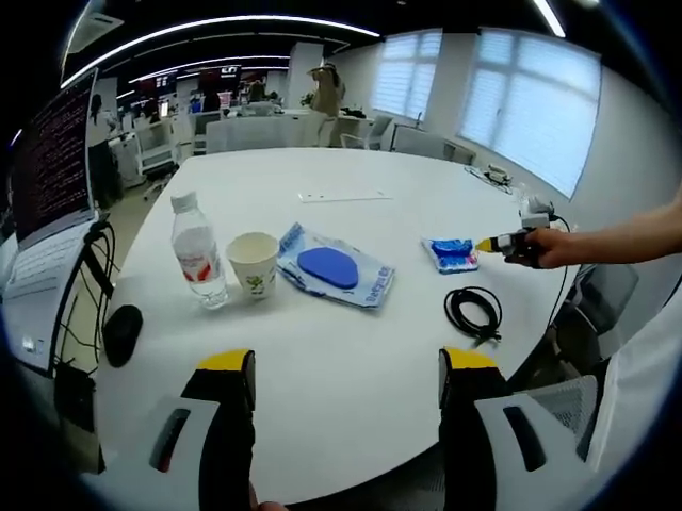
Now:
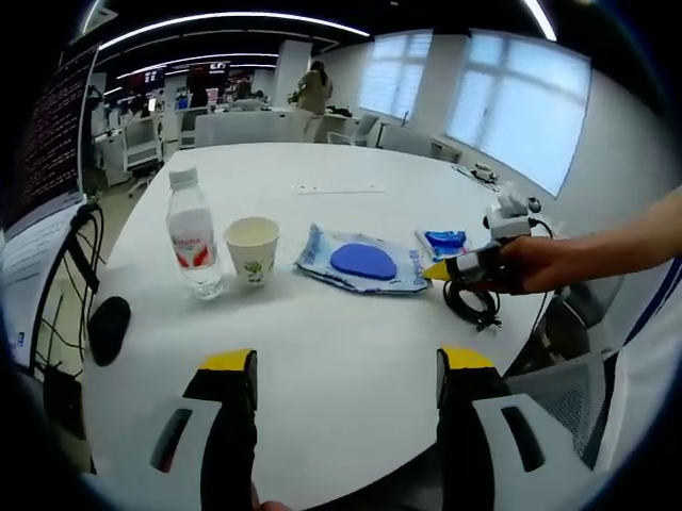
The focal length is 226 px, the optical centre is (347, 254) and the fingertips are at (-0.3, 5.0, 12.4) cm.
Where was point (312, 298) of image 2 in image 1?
[314, 310]
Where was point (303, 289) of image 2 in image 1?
[305, 301]
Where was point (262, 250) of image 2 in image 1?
[262, 266]
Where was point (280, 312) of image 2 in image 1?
[283, 322]
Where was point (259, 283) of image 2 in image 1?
[261, 295]
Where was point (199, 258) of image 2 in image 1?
[203, 273]
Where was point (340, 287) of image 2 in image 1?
[341, 301]
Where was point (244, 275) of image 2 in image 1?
[247, 287]
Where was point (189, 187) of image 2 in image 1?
[190, 210]
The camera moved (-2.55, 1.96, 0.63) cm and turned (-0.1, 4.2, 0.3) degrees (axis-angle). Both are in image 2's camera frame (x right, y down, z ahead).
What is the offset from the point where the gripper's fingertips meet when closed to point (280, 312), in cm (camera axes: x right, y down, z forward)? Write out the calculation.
Same point in image 1: (283, 322)
Lens distortion: too large to triangulate
Estimated depth ≈ 27.6 cm
Right of the camera ≈ -8.6 cm
Down from the camera ≈ 7.5 cm
Offset = (right, down, depth) − fingertips = (-8.6, 7.5, 27.6) − (-0.3, 5.0, 12.4) = (-8.3, 2.5, 15.2) cm
Is that point where the fingertips would close? no
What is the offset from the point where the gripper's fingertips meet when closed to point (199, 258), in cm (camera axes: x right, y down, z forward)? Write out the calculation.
Same point in image 1: (203, 273)
Lens distortion: too large to triangulate
Estimated depth ≈ 21.3 cm
Right of the camera ≈ -16.5 cm
Down from the camera ≈ 0.4 cm
Offset = (right, down, depth) − fingertips = (-16.5, 0.4, 21.3) − (-0.3, 5.0, 12.4) = (-16.2, -4.6, 8.9) cm
Is that point where the fingertips would close? no
